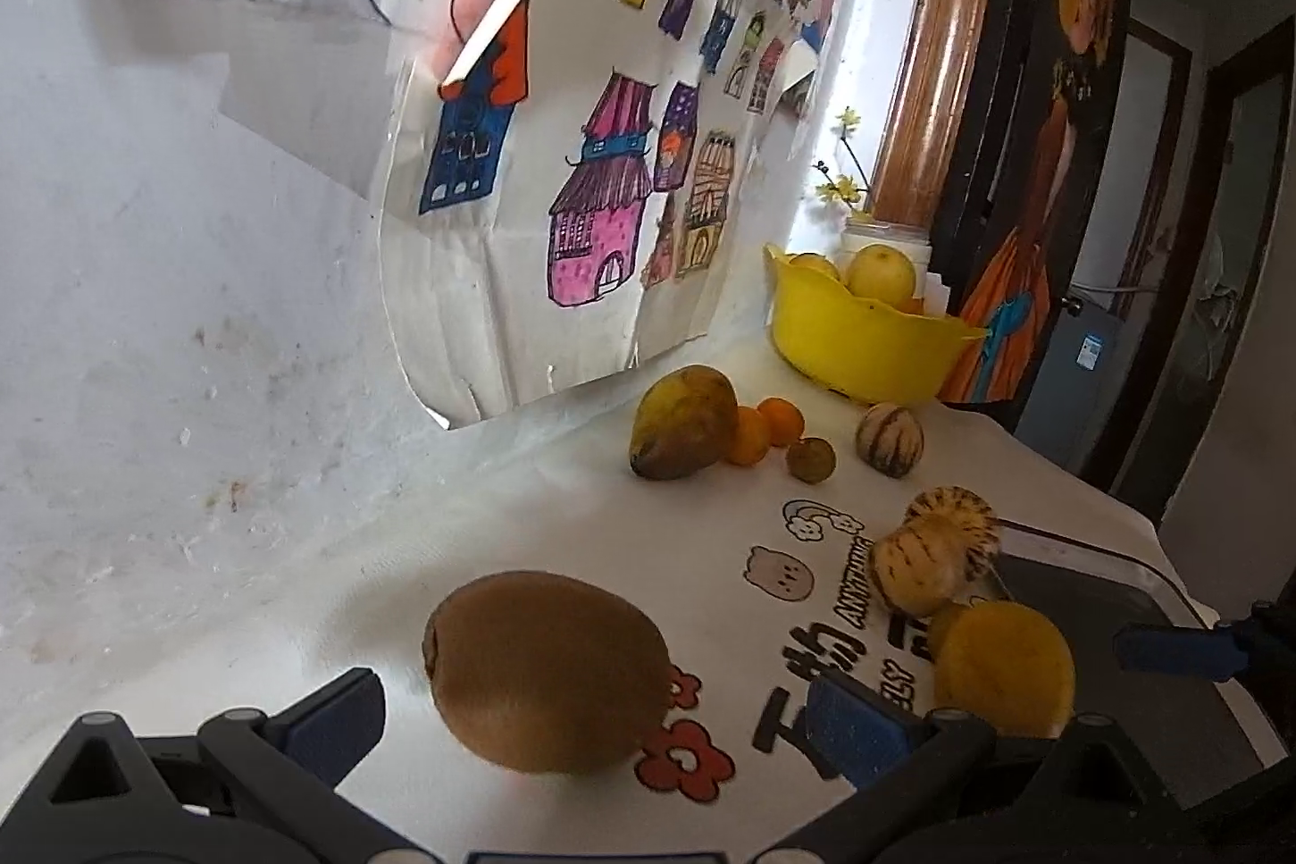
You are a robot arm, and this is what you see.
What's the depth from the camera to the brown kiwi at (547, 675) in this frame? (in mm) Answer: About 144 millimeters
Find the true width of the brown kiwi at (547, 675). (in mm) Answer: About 60 millimeters
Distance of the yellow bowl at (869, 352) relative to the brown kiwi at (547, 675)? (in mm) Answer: About 448 millimeters
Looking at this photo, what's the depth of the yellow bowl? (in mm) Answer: About 491 millimeters
